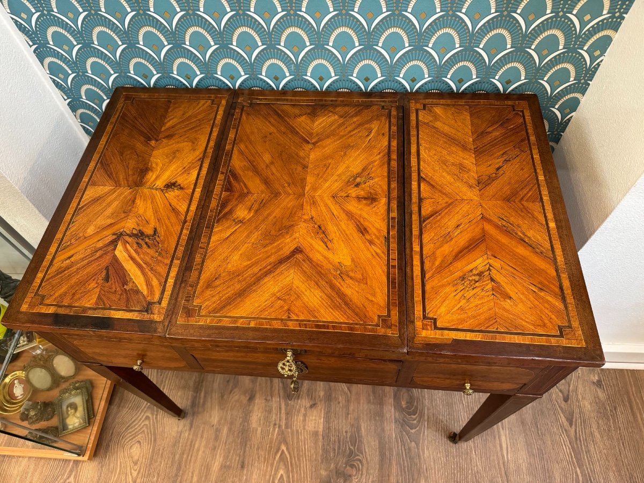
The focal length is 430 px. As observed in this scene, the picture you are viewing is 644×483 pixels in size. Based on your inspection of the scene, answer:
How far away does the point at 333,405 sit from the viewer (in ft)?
4.91

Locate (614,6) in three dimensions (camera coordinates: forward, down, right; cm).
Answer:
(93, -50, 63)

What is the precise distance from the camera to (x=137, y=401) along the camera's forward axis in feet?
5.00

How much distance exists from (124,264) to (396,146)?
2.20 ft

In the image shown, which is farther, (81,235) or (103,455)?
(103,455)

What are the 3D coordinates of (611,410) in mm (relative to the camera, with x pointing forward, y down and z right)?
(1447, 562, 965)

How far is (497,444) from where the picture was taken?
1404 mm

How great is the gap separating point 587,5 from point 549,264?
0.57 m

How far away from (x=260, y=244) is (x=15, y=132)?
0.78 m

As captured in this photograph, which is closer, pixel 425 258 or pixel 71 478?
pixel 425 258

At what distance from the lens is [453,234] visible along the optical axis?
0.92 metres

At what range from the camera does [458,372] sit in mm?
909

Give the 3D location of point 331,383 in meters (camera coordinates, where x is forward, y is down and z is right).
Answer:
(1.55, 0.51, 0.03)

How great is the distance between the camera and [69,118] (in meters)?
1.33

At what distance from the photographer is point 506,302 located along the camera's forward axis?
2.74 feet

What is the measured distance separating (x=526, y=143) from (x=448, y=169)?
0.69ft

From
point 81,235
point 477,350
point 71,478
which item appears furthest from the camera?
point 71,478

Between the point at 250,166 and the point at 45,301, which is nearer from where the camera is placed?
the point at 45,301

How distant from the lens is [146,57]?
3.75 feet

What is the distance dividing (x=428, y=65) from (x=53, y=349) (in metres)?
1.46

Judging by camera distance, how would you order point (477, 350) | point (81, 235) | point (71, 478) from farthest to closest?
point (71, 478), point (81, 235), point (477, 350)

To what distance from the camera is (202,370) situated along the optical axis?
1.04 meters

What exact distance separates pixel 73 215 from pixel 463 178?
0.89 metres
